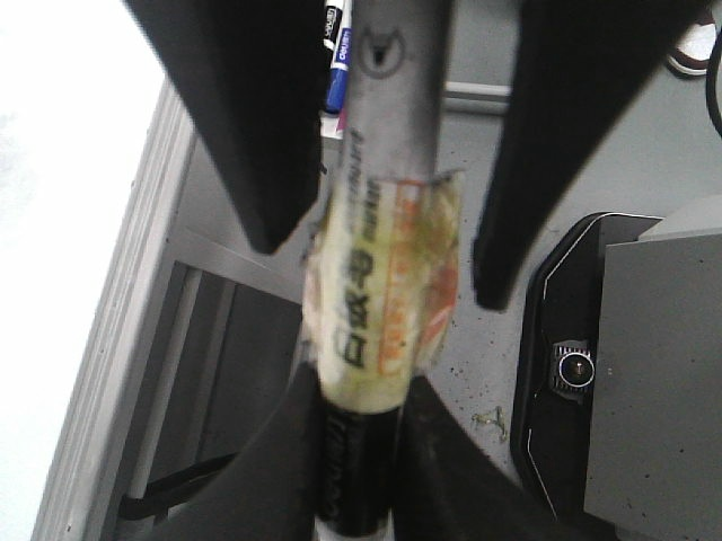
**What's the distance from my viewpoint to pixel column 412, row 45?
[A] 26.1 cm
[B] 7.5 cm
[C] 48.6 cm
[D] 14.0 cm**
B

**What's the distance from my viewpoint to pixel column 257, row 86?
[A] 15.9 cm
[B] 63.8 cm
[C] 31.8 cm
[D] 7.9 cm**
D

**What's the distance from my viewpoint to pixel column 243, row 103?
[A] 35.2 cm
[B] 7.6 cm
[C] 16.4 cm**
B

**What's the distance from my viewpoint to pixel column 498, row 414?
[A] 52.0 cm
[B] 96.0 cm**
B

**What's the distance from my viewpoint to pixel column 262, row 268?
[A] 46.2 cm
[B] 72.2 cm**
A

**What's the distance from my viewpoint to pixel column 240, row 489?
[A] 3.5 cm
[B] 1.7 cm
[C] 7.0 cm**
C

